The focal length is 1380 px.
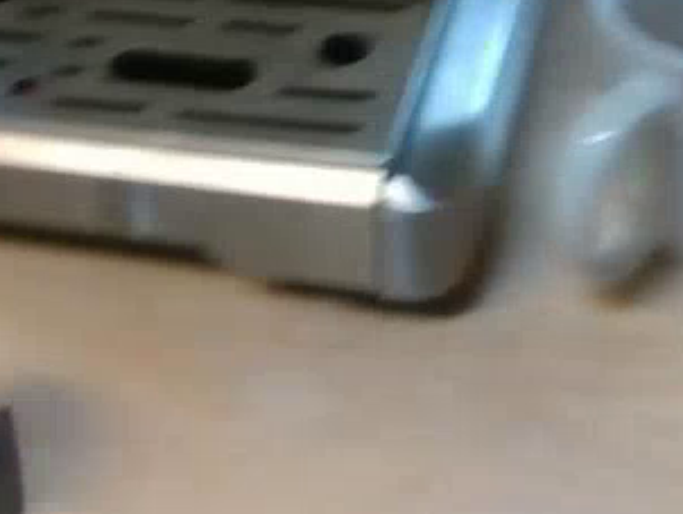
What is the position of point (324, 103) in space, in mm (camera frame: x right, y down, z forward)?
(-6, -52, 467)

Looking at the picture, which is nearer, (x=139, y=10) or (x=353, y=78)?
(x=353, y=78)

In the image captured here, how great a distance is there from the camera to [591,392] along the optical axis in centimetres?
44.4

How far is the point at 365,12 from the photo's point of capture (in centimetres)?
49.5

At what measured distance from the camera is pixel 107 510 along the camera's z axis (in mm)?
443

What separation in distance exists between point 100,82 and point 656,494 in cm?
23.6

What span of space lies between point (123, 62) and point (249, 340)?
113 mm

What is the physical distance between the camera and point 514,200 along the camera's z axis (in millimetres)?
502

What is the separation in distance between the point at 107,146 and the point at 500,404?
6.23 inches

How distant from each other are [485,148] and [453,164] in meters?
0.020

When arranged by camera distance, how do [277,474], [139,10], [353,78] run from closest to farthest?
[277,474] < [353,78] < [139,10]

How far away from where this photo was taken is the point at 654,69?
0.408m

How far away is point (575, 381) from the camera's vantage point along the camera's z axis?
0.447 metres

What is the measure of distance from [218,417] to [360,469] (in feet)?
0.174

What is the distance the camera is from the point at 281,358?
1.544 feet

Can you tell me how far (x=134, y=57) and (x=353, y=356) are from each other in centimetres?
13.7

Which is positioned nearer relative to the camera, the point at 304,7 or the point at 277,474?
the point at 277,474

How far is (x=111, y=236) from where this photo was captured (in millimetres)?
520

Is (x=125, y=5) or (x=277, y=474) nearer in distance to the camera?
(x=277, y=474)

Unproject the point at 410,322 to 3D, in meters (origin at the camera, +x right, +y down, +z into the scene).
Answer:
(0.024, 0.022, 0.473)

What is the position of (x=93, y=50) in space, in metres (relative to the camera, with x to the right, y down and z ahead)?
(-0.091, -0.076, 0.505)

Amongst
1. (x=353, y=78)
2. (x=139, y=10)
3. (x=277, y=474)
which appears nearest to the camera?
(x=277, y=474)

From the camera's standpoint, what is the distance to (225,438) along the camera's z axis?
17.86 inches
